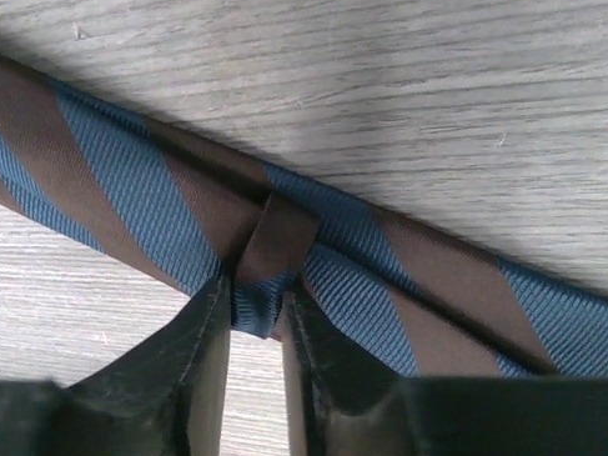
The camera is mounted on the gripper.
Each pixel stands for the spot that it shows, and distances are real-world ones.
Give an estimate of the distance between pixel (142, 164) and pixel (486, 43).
Estimated: 8.4 centimetres.
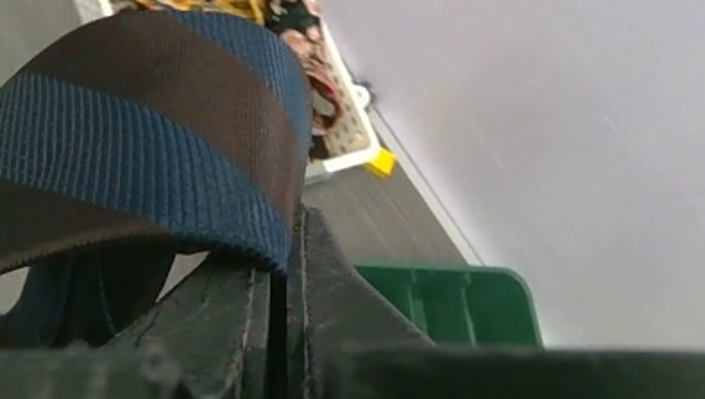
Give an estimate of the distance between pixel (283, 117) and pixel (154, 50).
Estimated: 2.5 centimetres.
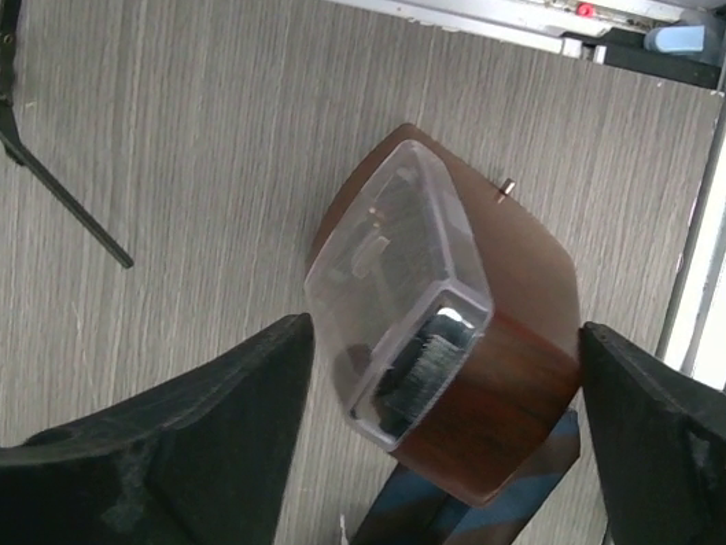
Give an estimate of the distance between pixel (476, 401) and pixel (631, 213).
Estimated: 22.3 centimetres.
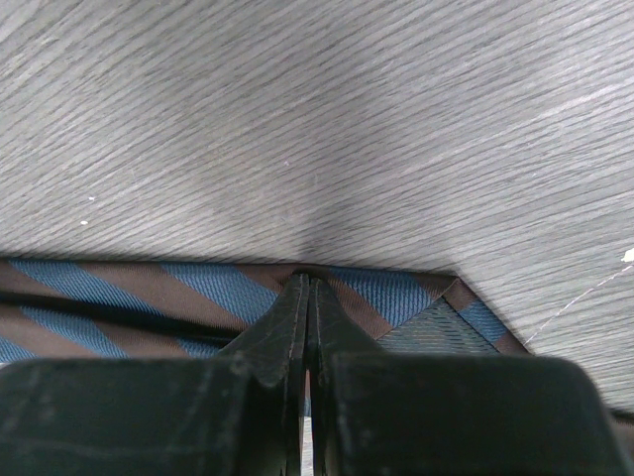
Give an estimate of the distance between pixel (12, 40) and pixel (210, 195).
Estimated: 6.9 centimetres.
